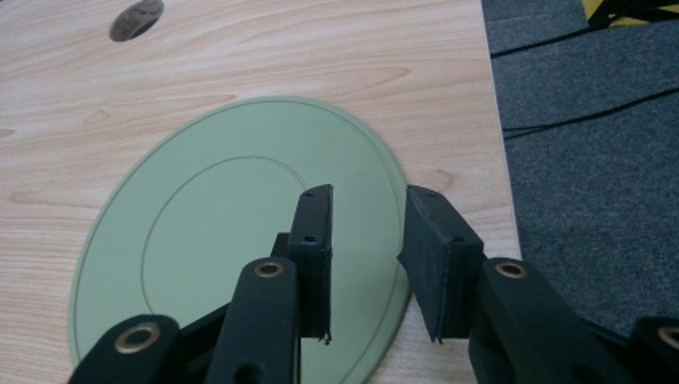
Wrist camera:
Check whether the surface at [63, 48] lies at a greater depth than the surface at [458, 204]. Return a boolean.
True

Estimate the distance between the camera and the green plate at [208, 240]. Roughly is fine. Use a full sentence.
The camera is separated from the green plate at [208, 240] by 15 cm.

What is the distance between the camera and the surface at [527, 199]? Roughly is fine. Use a full sentence.
The scene depth at the surface at [527, 199] is 73 cm.

Could you figure out which of the surface at [146, 90] and the surface at [308, 111] is farther away? Use a full sentence.
Between the surface at [146, 90] and the surface at [308, 111], the more distant from the lens is the surface at [146, 90].

If I'm looking through this camera, how far away is the surface at [140, 220]? Roughly is fine. Use a full sentence.
The distance from the camera to the surface at [140, 220] is 17 cm.

Estimate, in the real 3D scene, the distance from the green plate at [208, 240] to the surface at [458, 204]. Roughly is fine. Use a full sentence.
Between the green plate at [208, 240] and the surface at [458, 204], the distance is 11 cm.

Estimate the distance between the camera and the surface at [542, 36]. Roughly is fine. Use a full sentence.
Seen from the camera, the surface at [542, 36] lies at a depth of 91 cm.

If you stretched a string from the surface at [140, 220] straight to the surface at [542, 36], how long would it be? Roughly is fine. Use a full sentence.
The straight-line distance between the surface at [140, 220] and the surface at [542, 36] is 106 cm.

